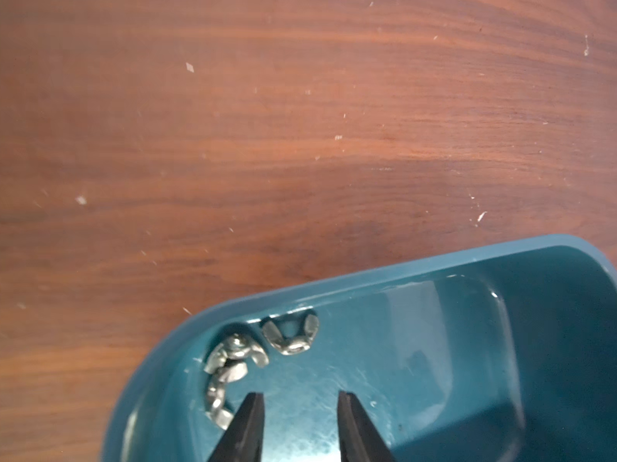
**How far does the camera sit from the spot at pixel (302, 73)? No need to be exact.**
That's 178 mm.

**If you stretched a string from the spot at pixel (138, 175) straight to the spot at pixel (348, 424), how long would it be? No need to be exact.**
Around 150 mm, point to point.

**Tell me whether the spot at pixel (545, 321) is closer to the camera than the spot at pixel (33, 111).**
no

